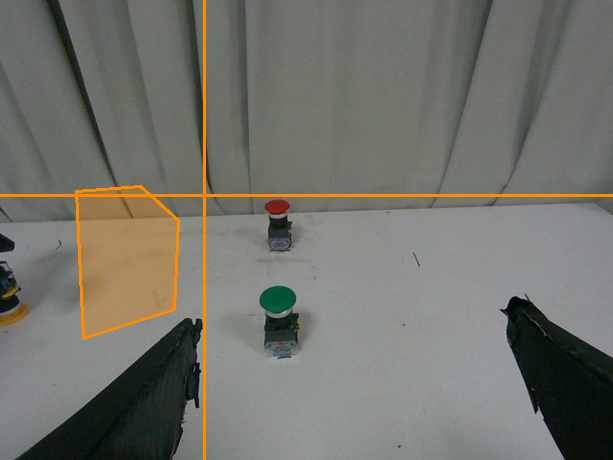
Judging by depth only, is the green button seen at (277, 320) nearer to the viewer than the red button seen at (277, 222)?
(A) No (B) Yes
B
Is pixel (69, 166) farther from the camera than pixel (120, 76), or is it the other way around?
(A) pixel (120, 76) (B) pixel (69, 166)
B
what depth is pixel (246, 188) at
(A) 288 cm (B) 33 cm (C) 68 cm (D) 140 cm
C
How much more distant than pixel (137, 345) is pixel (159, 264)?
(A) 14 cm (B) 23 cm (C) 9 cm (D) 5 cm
A
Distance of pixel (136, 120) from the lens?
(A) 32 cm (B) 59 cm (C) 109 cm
B
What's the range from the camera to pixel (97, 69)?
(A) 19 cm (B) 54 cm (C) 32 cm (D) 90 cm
B
